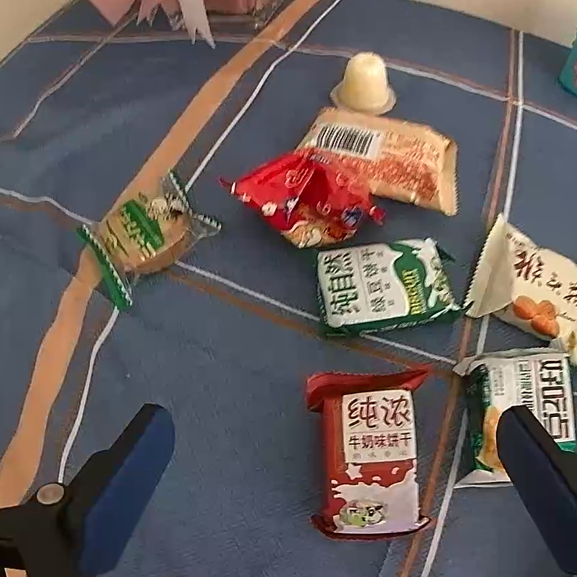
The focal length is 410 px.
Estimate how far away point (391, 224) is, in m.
0.238
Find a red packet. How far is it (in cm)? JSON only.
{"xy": [365, 412], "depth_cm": 17.2}
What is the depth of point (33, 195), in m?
0.244
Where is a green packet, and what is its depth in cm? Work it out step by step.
Position in the image: (369, 287)
Opposite edges: (318, 294), (447, 277)
Apparent size = √((447 - 318)² + (294 - 277)²) = 130 px
Physical size ≈ 6.4 cm
Distance = focal length · physical size / apparent size = 410 · 6.4 / 130 = 20.2 cm
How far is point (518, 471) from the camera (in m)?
0.092
